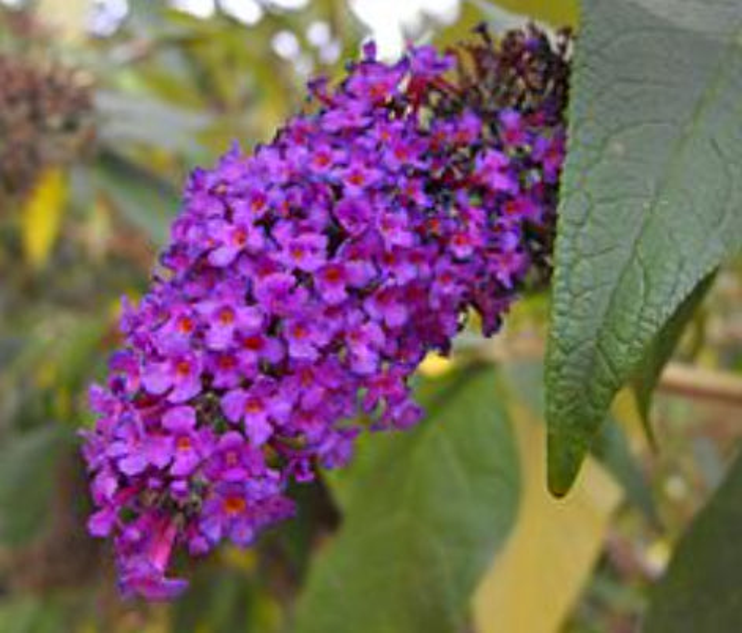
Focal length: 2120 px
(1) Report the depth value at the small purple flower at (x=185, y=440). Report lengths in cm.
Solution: 31.8
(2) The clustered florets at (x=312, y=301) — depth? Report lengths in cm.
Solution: 32.7
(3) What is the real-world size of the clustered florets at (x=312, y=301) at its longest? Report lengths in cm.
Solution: 10.4
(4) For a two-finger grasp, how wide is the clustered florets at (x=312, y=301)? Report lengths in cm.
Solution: 4.9
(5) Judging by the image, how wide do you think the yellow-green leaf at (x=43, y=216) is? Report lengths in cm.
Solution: 1.2
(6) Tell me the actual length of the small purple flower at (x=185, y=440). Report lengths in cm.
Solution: 1.0
